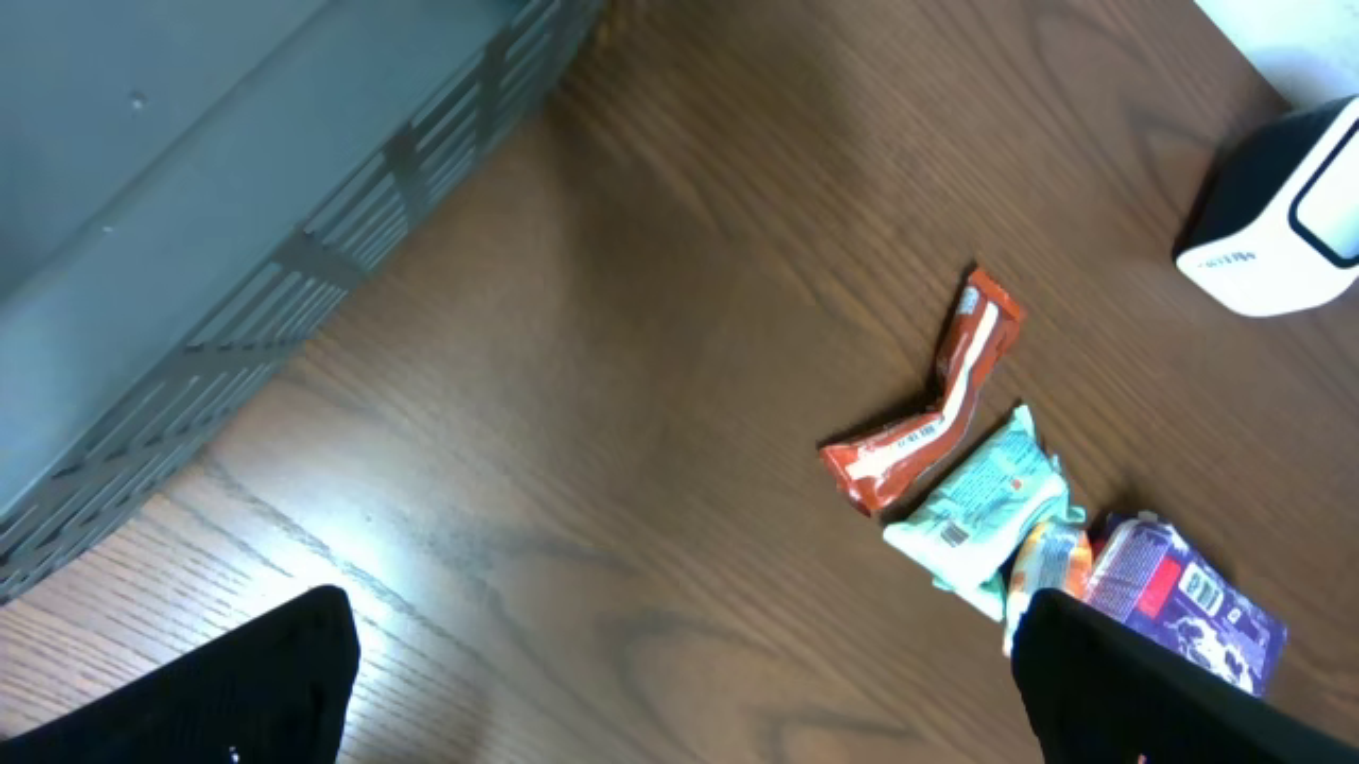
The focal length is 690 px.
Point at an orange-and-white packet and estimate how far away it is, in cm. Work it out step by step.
Location: (880, 463)
Opposite edges: (849, 495), (1012, 302)
Span in pixels = √((1012 - 849)² + (495 - 302)²) = 253 px
Actual span ≈ 15.8 cm
Distance from the camera = focal length × actual span / span in pixels = 690 × 15.8 / 253 = 43.1 cm
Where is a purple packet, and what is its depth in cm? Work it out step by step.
Location: (1158, 591)
Opposite edges: (1102, 550), (1281, 648)
Span in pixels = √((1281 - 1102)² + (648 - 550)²) = 204 px
Actual span ≈ 13.1 cm
Distance from the camera = focal length × actual span / span in pixels = 690 × 13.1 / 204 = 44.3 cm
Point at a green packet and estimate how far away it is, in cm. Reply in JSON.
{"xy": [1003, 491], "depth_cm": 41.1}
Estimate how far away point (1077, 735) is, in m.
0.083
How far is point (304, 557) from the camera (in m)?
0.332
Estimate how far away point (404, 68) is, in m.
0.142
